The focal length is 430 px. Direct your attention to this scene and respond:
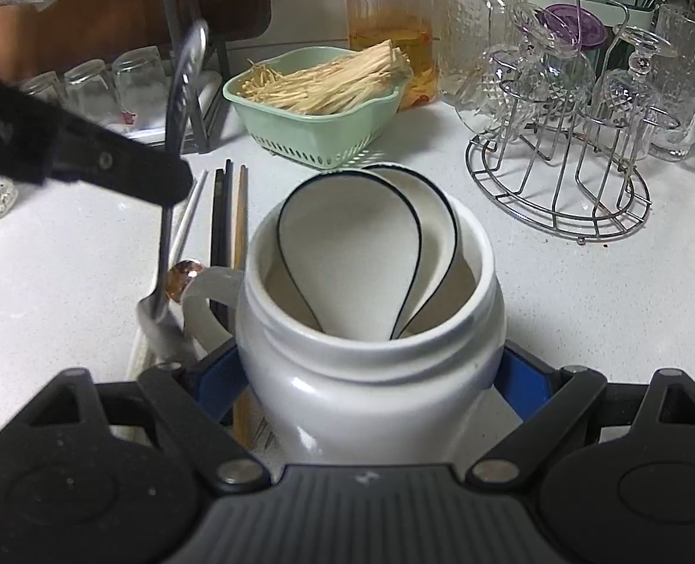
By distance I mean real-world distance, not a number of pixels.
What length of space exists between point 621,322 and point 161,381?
0.860 ft

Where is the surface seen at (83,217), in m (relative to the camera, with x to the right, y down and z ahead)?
(-0.234, -0.052, 0.331)

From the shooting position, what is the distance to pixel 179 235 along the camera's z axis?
303mm

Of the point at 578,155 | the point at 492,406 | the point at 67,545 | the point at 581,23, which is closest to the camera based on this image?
the point at 67,545

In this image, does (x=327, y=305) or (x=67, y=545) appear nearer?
(x=67, y=545)

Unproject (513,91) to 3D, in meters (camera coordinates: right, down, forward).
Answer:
(0.128, -0.145, 0.296)

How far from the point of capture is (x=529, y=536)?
4.4 centimetres

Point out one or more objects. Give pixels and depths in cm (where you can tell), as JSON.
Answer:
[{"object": "white jar", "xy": [362, 366], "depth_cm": 9.0}, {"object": "fork", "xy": [167, 230]}, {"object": "copper spoon", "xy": [183, 274]}]

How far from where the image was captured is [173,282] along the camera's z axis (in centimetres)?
26.6

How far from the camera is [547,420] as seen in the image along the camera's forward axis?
0.233 feet

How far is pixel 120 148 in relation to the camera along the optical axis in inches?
4.29

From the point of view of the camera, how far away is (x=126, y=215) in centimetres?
33.0

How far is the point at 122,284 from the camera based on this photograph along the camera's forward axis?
27.8 centimetres

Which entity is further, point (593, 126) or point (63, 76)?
point (63, 76)

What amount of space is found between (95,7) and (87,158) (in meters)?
0.406

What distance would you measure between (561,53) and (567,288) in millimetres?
177

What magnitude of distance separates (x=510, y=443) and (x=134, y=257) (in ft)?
0.976

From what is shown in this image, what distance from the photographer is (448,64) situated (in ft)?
1.326
